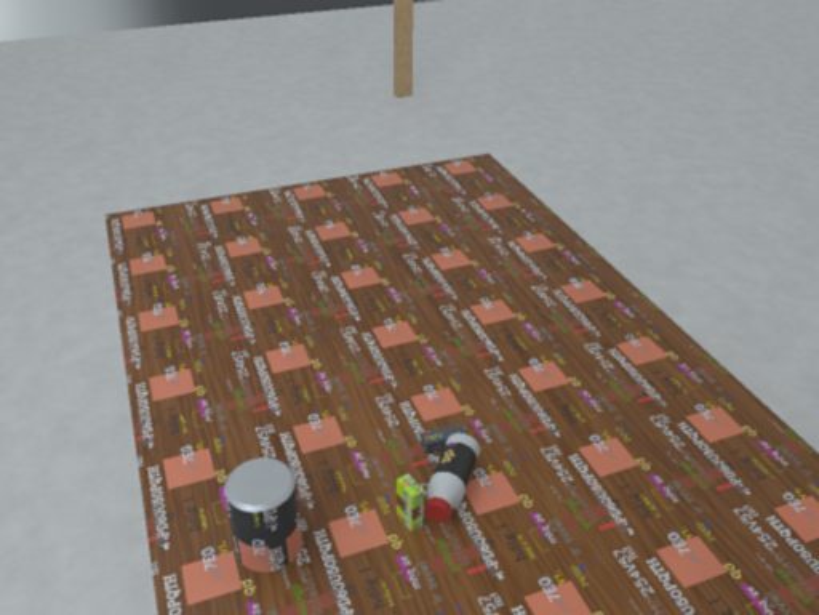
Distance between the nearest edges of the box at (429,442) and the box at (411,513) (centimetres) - 9.0 centimeters
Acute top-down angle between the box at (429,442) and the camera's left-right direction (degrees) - 17 deg
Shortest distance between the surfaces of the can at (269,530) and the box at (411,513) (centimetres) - 11.5 centimeters
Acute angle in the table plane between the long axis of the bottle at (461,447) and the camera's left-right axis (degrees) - 71 deg
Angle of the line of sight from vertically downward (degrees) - 54 deg
